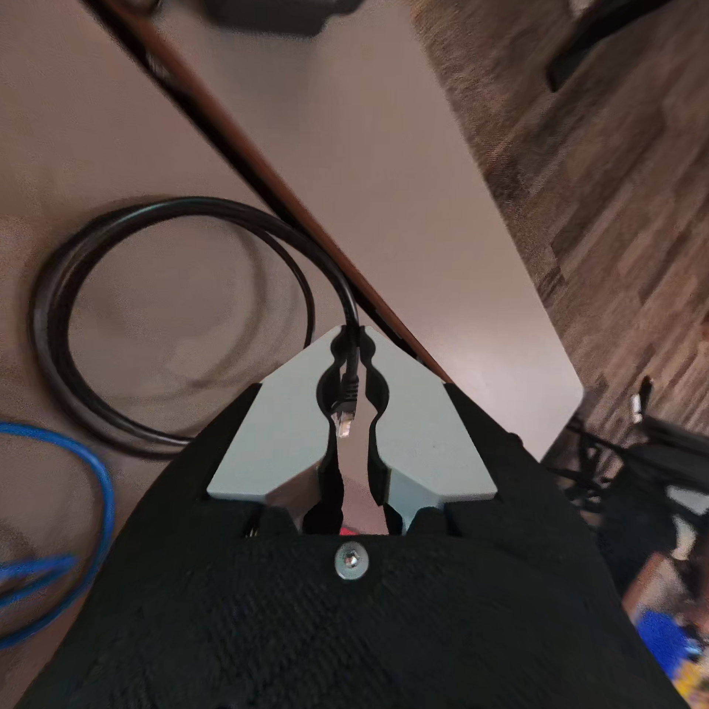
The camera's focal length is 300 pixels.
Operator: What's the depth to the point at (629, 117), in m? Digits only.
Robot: 1.422
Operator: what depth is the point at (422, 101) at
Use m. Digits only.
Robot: 0.243
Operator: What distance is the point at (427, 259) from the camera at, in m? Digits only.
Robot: 0.284
